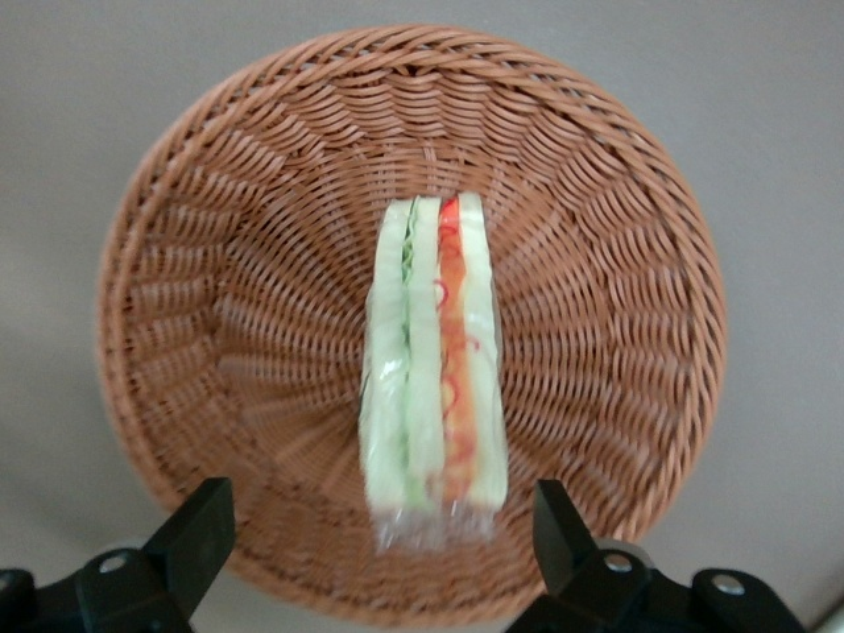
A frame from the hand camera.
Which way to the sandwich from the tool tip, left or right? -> Right.
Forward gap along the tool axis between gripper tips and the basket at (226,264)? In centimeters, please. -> About 12.4 cm.
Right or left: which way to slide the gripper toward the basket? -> Left.
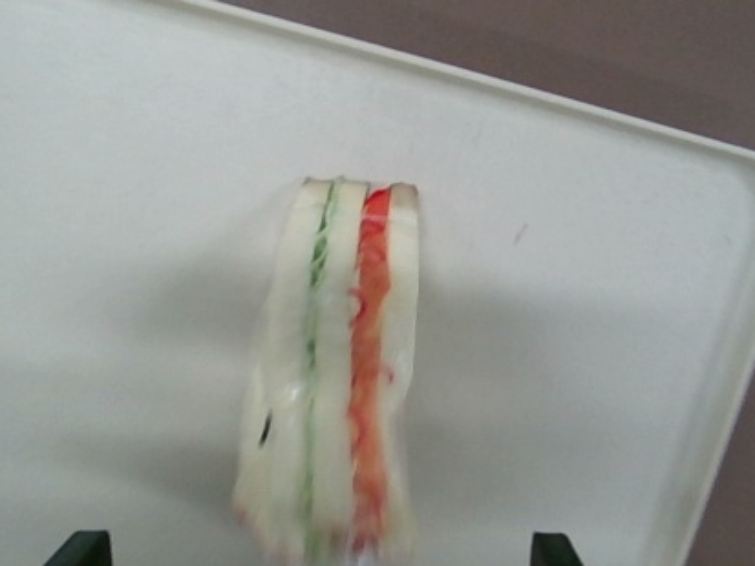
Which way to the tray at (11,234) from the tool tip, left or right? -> Left.
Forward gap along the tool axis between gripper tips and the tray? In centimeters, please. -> About 11.7 cm.
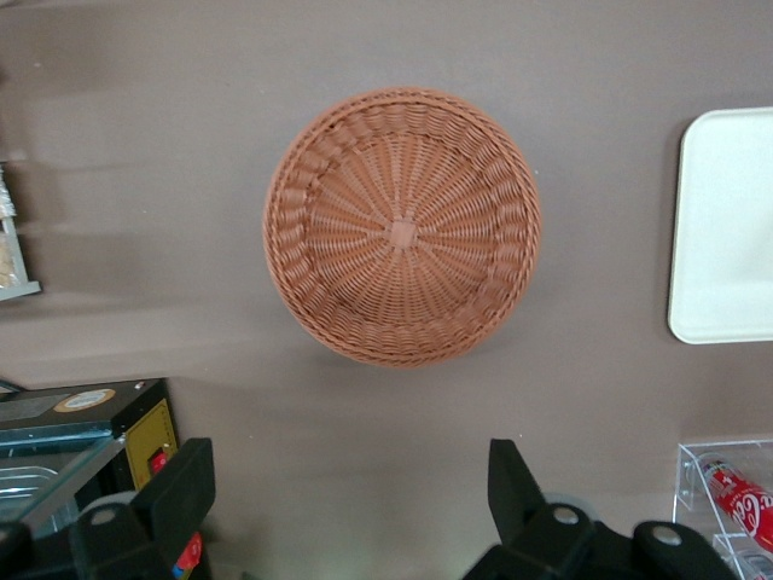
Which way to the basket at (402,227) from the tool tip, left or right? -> Right.
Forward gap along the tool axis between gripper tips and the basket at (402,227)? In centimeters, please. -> About 38.9 cm.
